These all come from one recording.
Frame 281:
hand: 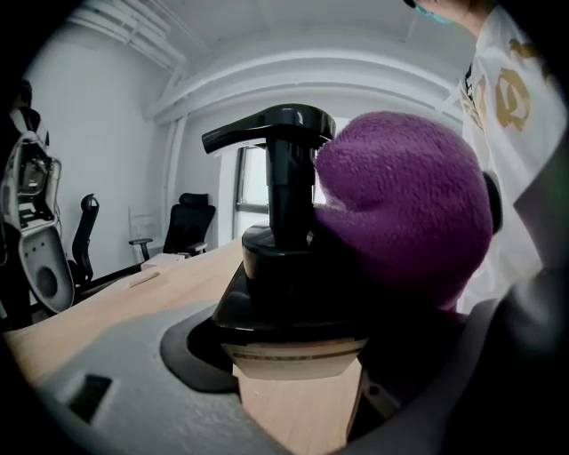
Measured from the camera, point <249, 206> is 1.57 m away.
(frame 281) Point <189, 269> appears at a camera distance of 0.41 m.
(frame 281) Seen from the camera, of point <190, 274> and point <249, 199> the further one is point <249, 199>.
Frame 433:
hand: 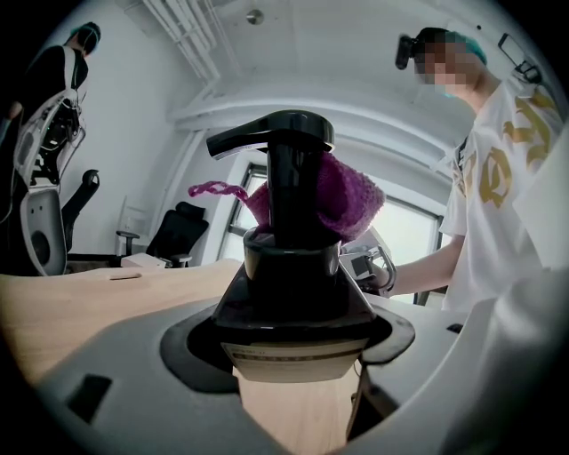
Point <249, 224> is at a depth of 1.63 m.
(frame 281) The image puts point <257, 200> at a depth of 1.59 m.
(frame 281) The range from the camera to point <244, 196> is 1.60 m.
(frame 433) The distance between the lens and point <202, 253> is 1.30 m.
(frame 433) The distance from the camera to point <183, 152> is 1.30 m.
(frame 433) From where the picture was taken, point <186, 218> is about 1.22 m away.
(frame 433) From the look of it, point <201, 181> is 1.42 m from the camera.
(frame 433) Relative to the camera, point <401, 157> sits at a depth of 0.98 m.
